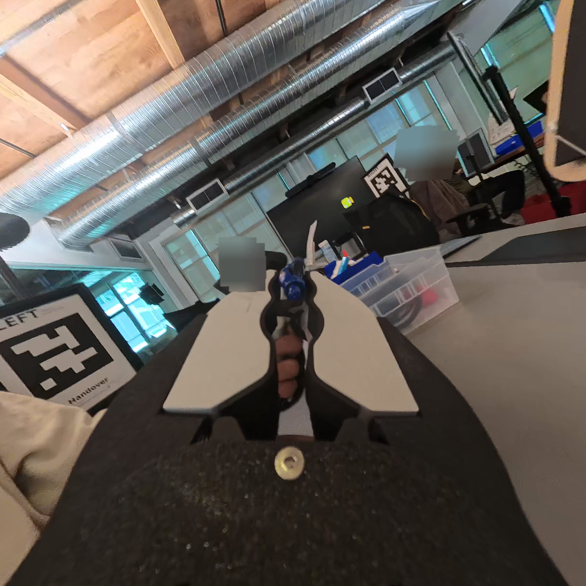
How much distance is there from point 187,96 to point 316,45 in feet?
7.034

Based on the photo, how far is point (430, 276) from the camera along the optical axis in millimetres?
407

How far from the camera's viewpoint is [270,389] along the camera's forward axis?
0.073 metres

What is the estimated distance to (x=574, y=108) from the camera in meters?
0.263

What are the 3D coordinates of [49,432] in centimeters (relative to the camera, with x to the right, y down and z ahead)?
(-34.1, 19.6, 34.5)

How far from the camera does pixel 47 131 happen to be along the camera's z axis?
2.554m

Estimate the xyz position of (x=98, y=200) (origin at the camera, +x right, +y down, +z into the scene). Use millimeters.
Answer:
(-2463, -1175, 3118)

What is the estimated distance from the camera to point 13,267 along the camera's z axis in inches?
97.76

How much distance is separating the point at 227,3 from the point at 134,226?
11.896ft

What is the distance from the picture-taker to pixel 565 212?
81.1 centimetres

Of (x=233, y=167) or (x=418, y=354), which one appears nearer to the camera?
(x=418, y=354)

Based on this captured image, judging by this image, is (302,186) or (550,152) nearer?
(550,152)

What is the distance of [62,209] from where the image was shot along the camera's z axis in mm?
3387

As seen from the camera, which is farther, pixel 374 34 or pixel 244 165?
pixel 244 165

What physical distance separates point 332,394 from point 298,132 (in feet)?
18.150

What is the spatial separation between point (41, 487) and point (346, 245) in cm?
425.8

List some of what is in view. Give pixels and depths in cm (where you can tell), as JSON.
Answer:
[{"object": "table", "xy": [507, 349], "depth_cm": 27.1}, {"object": "dark blue pen", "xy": [293, 280], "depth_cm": 11.4}, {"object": "clear plastic bin", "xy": [412, 285]}]

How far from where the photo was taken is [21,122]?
7.723ft
